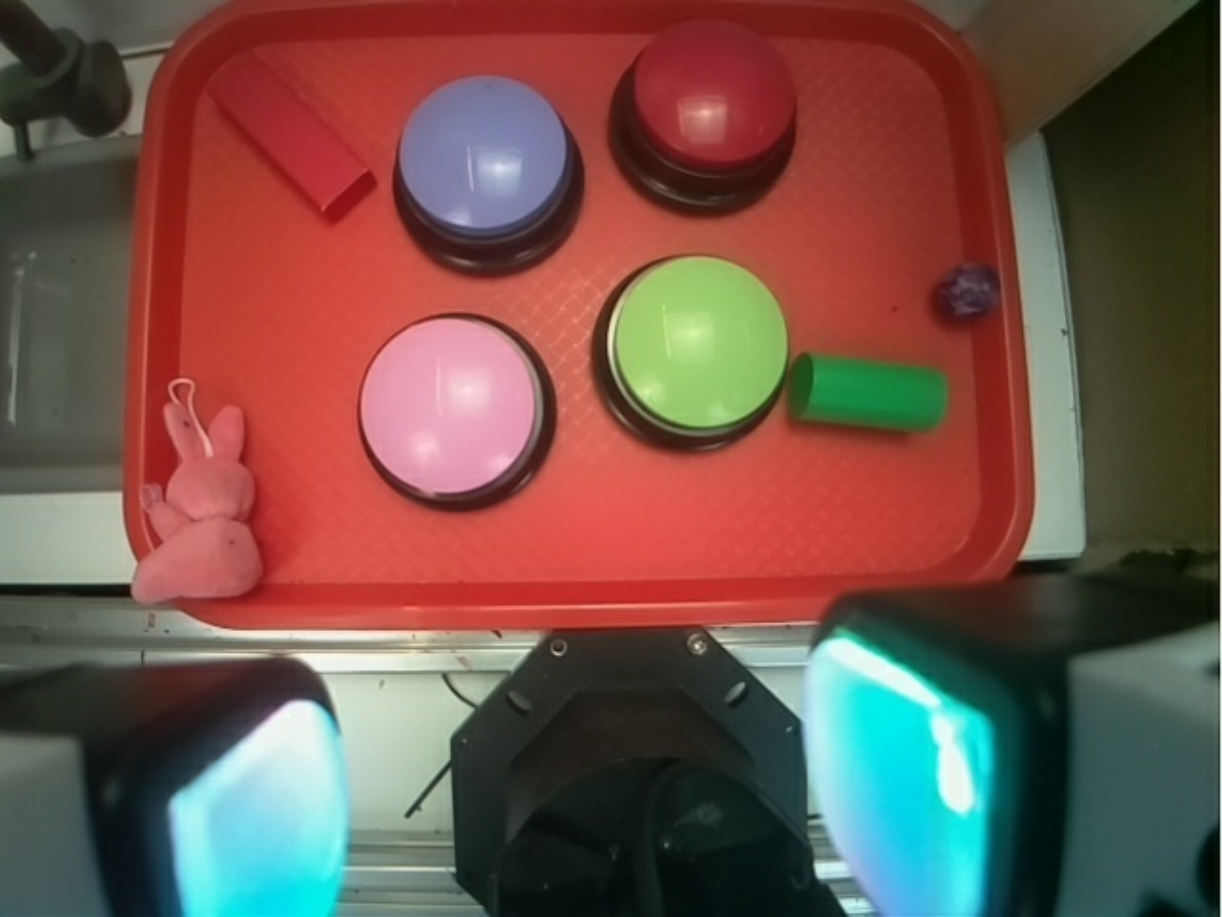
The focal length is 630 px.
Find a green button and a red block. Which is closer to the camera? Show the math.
Green button: at (697, 344), depth ~ 25.8 cm
Red block: at (293, 136), depth ~ 28.6 cm
Compare the depths: 25.8 < 28.6
Closer to the camera: green button
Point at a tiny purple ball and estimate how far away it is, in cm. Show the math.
Location: (967, 293)
Endpoints: (937, 307), (998, 276)
Apparent size = sqrt((998 - 937)**2 + (307 - 276)**2) = 68 px
Physical size ~ 2.9 cm
Distance = focal length * physical size / apparent size = 630 * 2.9 / 68 = 26.9 cm
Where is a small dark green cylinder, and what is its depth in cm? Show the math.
Location: (869, 388)
Endpoints: (791, 386), (947, 402)
Apparent size = sqrt((947 - 791)**2 + (402 - 386)**2) = 157 px
Physical size ~ 6.6 cm
Distance = focal length * physical size / apparent size = 630 * 6.6 / 157 = 26.5 cm
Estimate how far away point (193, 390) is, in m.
0.284
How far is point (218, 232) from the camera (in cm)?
29.3
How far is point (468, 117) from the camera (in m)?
0.260
